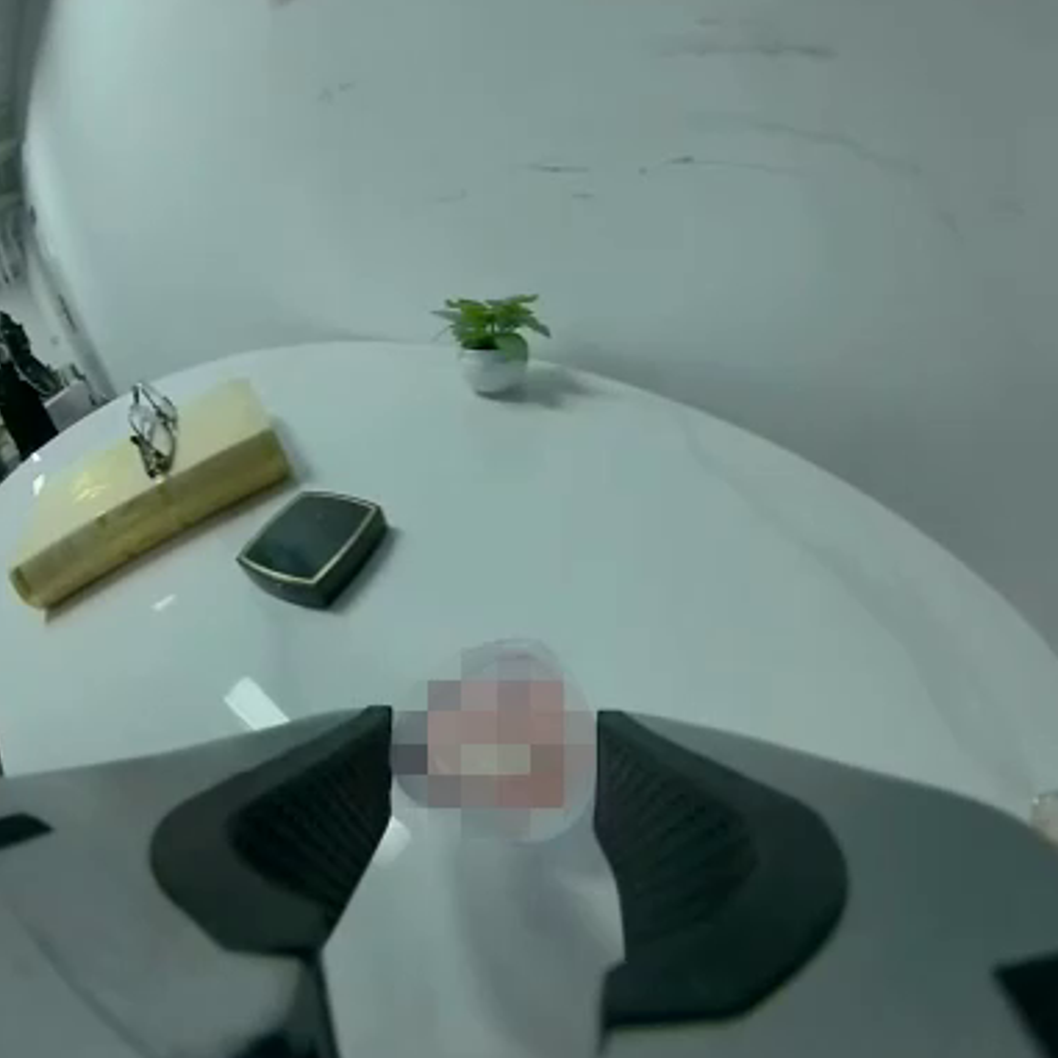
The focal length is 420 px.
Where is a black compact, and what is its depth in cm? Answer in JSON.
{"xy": [312, 548], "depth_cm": 21.3}
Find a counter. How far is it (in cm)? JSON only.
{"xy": [790, 592], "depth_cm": 17.3}
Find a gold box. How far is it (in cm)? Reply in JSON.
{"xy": [154, 504], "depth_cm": 24.9}
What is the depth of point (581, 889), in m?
0.105
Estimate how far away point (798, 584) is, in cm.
17.5
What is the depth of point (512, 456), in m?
0.290
